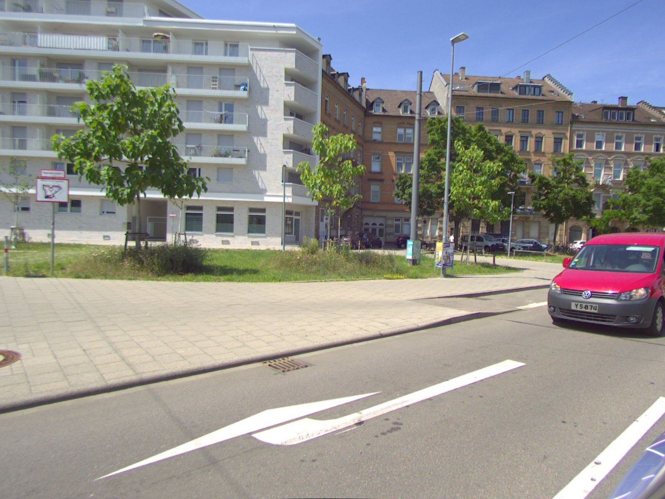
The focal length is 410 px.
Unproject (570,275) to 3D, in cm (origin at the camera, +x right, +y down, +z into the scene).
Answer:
(460, 48, 803)

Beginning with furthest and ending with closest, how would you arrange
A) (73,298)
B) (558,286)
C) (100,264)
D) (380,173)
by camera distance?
(380,173) > (100,264) > (558,286) > (73,298)

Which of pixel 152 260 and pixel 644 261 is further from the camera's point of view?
pixel 152 260

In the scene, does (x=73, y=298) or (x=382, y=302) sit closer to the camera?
(x=73, y=298)

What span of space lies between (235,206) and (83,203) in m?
13.2

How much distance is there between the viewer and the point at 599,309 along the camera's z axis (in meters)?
7.28

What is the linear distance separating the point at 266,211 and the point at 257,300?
28.4m

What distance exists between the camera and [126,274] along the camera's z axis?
10786 millimetres

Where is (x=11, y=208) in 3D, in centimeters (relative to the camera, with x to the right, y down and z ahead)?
(-2779, -338, 3541)

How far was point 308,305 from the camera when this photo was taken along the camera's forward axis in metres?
8.28

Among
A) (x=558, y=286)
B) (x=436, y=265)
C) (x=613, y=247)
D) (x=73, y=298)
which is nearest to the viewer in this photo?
(x=73, y=298)

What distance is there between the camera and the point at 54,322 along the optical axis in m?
5.98

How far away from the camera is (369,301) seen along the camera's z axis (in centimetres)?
922

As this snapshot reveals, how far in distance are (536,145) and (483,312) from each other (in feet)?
168

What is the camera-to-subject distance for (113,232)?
35821 mm

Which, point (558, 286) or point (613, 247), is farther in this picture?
point (613, 247)

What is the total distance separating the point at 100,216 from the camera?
3567cm

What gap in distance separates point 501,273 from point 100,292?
602 inches

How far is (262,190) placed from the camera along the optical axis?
117ft

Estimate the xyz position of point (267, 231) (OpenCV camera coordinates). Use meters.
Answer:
(-5.79, -1.54, 36.26)

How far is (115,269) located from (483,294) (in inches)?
412

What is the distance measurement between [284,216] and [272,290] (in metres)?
27.7

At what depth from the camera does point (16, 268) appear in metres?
10.8
